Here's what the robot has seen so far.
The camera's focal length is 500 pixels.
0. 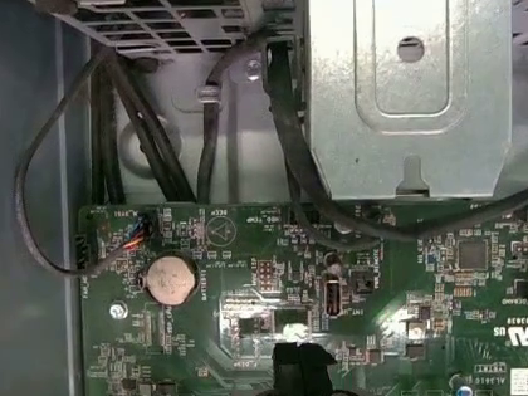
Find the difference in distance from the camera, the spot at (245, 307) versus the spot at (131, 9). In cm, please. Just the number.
6.7
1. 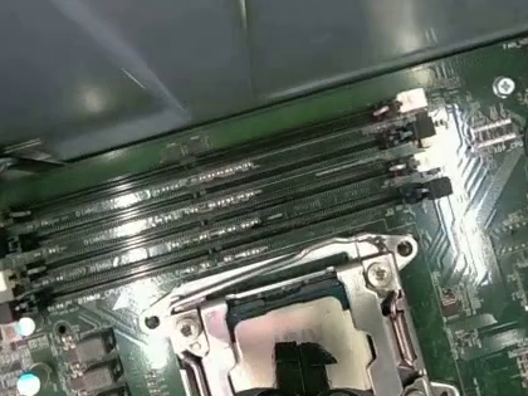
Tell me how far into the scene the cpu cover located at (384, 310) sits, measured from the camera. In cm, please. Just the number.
17.5
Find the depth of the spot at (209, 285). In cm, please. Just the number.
17.8
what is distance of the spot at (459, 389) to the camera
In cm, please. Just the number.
18.1
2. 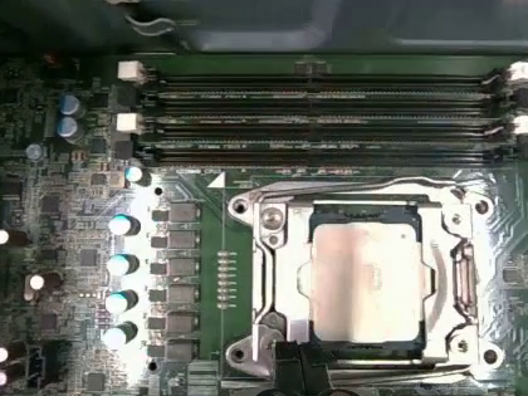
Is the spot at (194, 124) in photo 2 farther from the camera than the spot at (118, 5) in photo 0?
yes
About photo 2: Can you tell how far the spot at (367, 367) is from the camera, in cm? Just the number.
18.4
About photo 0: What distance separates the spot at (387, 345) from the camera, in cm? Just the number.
20.6
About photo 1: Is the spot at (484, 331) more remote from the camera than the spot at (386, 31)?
yes
